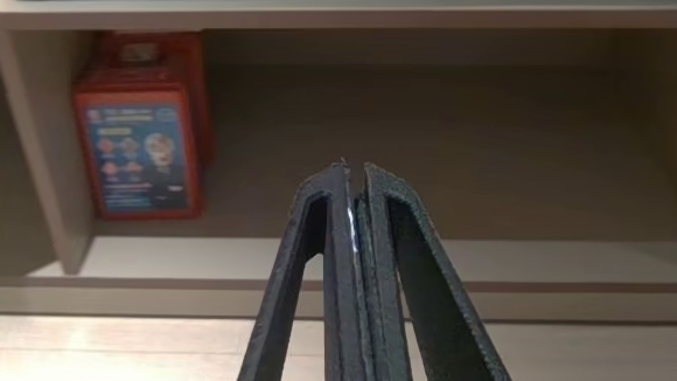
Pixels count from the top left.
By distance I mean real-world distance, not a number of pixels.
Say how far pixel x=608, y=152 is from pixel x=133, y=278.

27 inches.

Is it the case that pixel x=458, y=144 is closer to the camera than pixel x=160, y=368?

Nope.

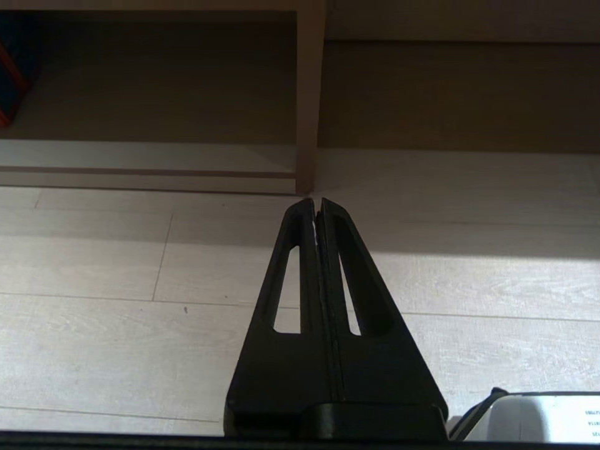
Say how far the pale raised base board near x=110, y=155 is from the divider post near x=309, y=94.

18 inches.

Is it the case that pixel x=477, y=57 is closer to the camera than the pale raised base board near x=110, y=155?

Nope.

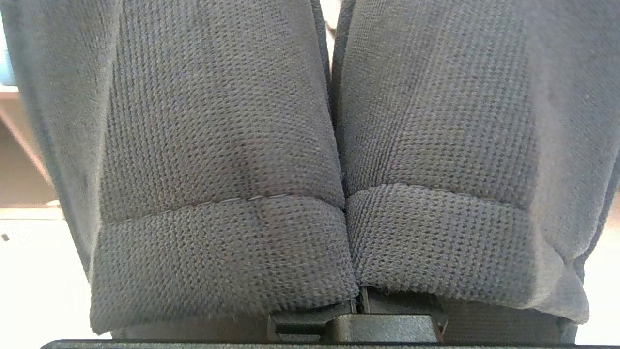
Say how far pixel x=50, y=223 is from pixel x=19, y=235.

3 inches.

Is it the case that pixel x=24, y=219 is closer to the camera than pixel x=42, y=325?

Nope.

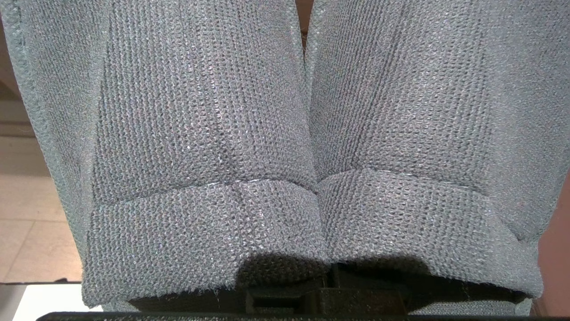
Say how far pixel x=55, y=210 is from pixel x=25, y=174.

6 inches.

